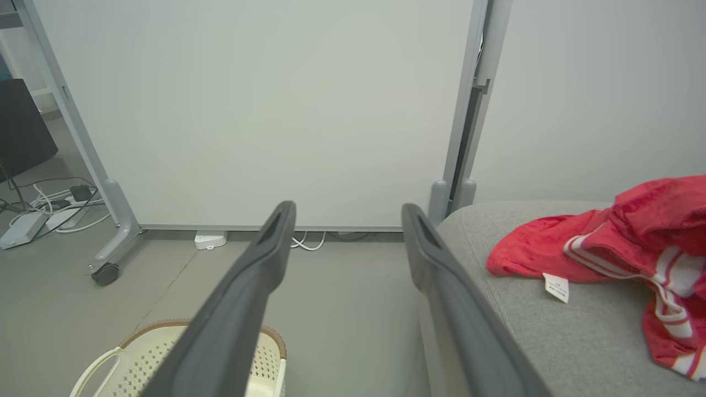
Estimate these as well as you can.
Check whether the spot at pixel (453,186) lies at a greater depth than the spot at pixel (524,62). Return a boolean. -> True
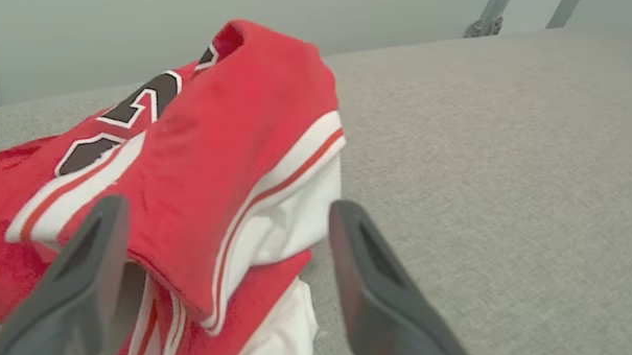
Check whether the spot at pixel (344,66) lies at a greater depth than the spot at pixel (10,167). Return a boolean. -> True
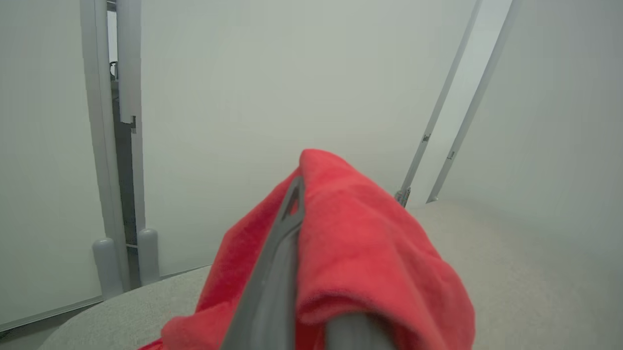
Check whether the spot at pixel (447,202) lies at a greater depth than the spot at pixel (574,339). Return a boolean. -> True
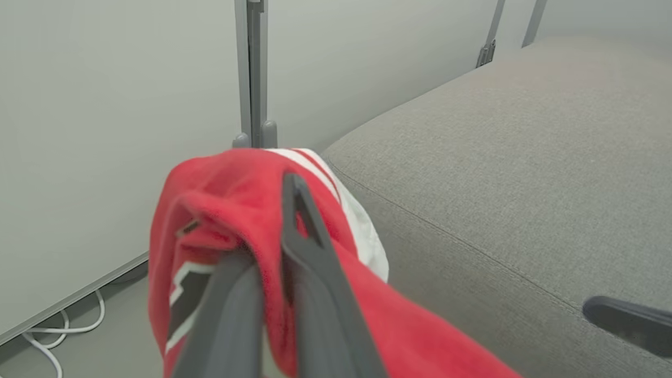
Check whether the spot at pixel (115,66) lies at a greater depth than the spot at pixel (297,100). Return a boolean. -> False
